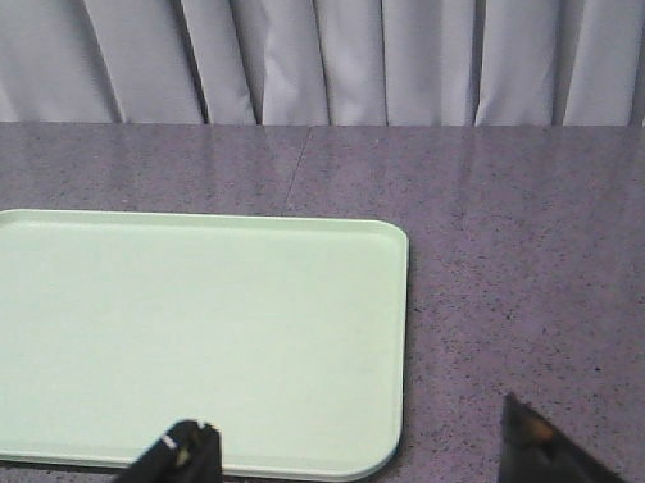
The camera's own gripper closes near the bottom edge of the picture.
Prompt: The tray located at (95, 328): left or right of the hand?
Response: Relative to my fingers, the tray located at (95, 328) is on my left.

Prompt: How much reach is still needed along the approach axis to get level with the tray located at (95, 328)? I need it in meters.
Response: The along-axis distance from the fingertips to the tray located at (95, 328) works out to 0.305 m.

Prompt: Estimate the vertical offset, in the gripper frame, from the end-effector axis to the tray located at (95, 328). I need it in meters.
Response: The up/down move of the end effector in its own frame that lines it up with the tray located at (95, 328) is 0.111 m down.

